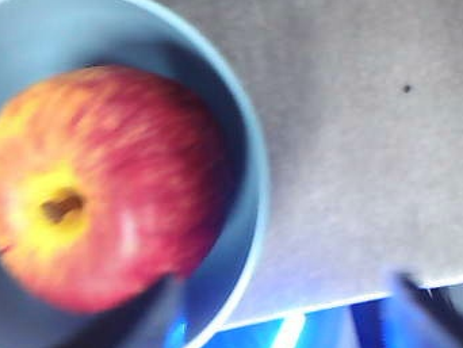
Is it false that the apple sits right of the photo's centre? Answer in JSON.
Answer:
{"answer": "yes"}
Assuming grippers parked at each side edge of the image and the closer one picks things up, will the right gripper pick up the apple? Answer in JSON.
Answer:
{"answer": "no"}
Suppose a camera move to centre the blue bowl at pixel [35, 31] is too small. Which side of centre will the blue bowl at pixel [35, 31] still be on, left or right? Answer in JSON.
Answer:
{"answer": "left"}
